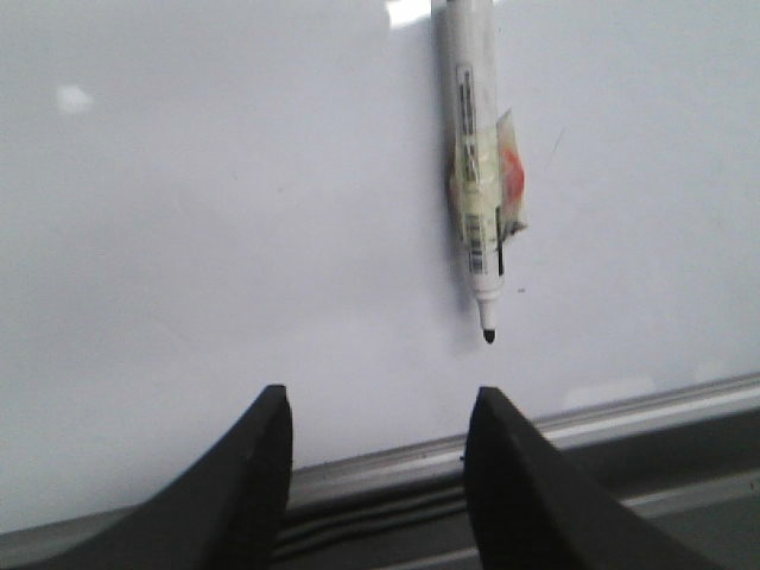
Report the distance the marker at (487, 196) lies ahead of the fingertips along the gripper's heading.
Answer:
Around 11.1 cm
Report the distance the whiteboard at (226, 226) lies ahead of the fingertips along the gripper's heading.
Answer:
Around 12.9 cm
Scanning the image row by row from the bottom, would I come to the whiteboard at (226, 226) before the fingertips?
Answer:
No
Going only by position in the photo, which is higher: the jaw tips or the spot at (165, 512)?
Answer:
The jaw tips
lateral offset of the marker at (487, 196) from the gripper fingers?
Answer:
Right: 4.1 cm
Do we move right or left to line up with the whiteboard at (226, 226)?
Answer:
Left
